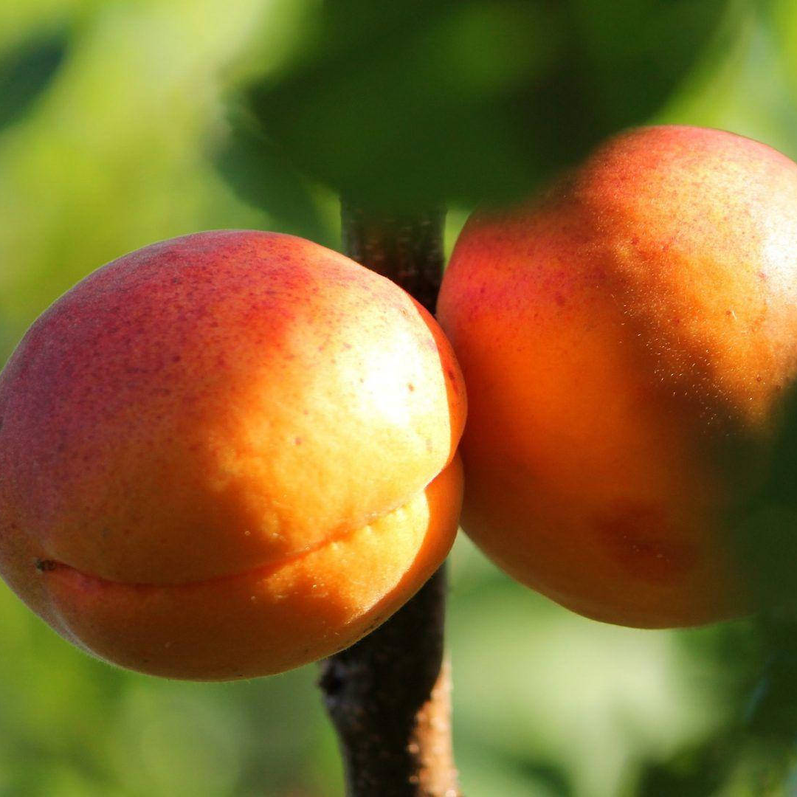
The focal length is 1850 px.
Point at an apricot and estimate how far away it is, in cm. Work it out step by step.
Location: (637, 364)
Edges: (569, 607), (709, 130)
Size in the image = sqrt((709 - 569)^2 + (607 - 130)^2) = 497 px
Actual size: about 4.8 cm
Distance from the camera = focal length * actual size / size in the image = 1850 * 4.8 / 497 = 17.9 cm
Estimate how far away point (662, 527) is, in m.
0.18
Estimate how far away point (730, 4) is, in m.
0.12
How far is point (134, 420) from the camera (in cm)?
16.1
